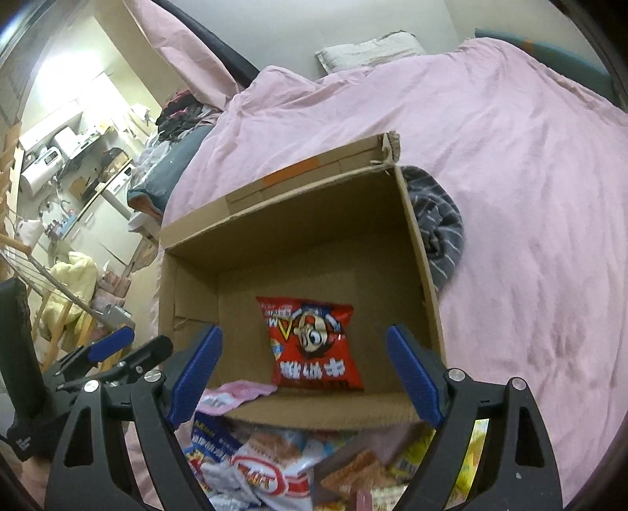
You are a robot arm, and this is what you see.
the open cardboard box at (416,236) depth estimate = 14.6 centimeters
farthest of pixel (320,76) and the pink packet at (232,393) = Pixel (320,76)
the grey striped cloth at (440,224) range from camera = 24.1 centimeters
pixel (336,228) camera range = 25.4 centimeters
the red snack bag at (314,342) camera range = 21.3 centimeters
